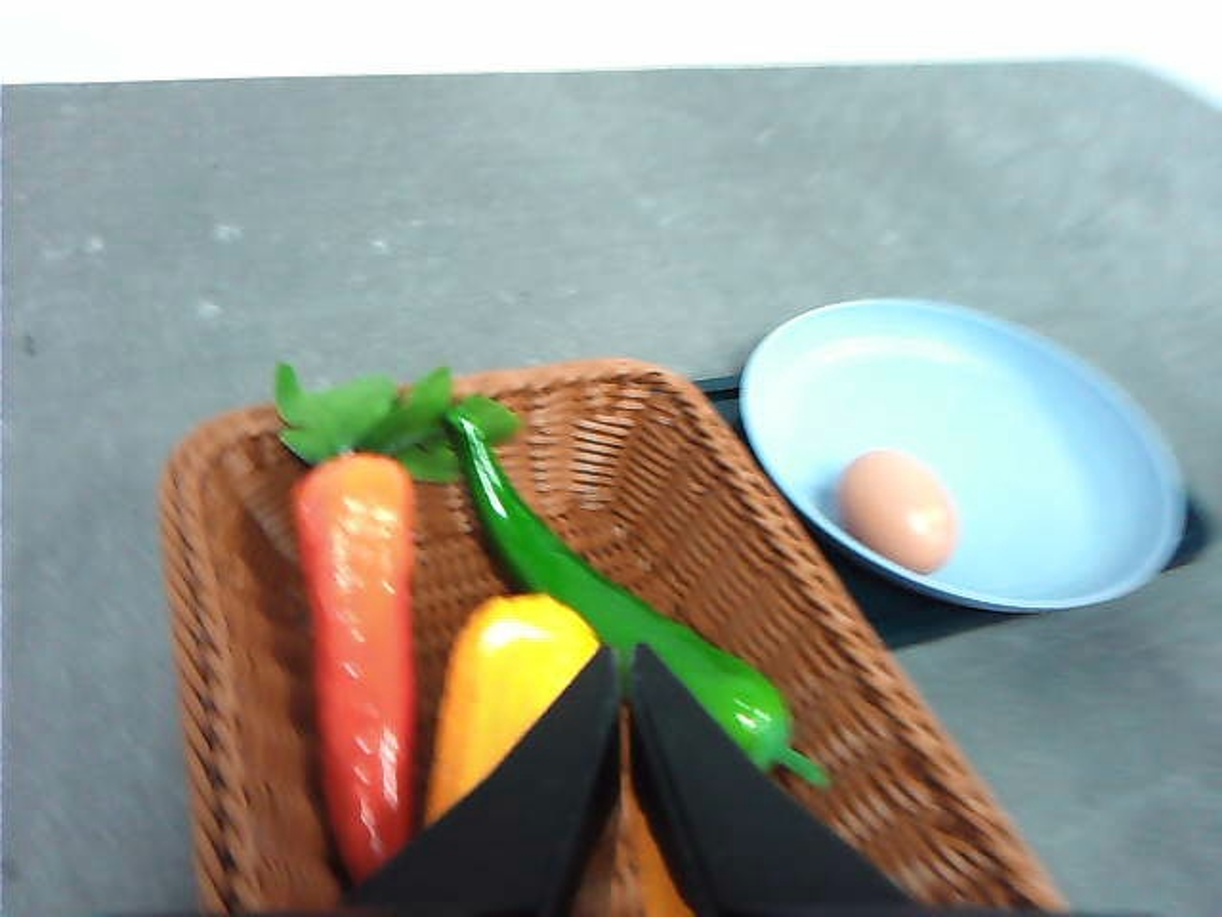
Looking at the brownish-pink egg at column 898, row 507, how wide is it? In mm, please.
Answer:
55
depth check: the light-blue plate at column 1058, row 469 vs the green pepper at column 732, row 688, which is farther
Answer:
light-blue plate
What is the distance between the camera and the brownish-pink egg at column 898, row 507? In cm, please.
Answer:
36.5
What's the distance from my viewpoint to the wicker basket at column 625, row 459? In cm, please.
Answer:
36.3
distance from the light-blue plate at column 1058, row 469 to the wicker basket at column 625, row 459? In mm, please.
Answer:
233
